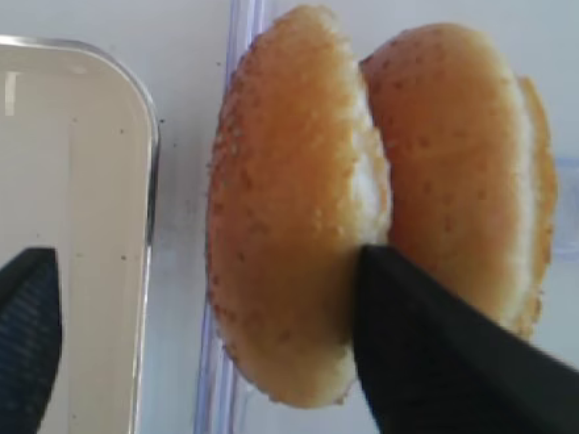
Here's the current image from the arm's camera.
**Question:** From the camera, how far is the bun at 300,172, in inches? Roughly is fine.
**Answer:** 5in

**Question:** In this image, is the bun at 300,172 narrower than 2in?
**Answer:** yes

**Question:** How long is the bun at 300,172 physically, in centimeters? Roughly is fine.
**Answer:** 8cm

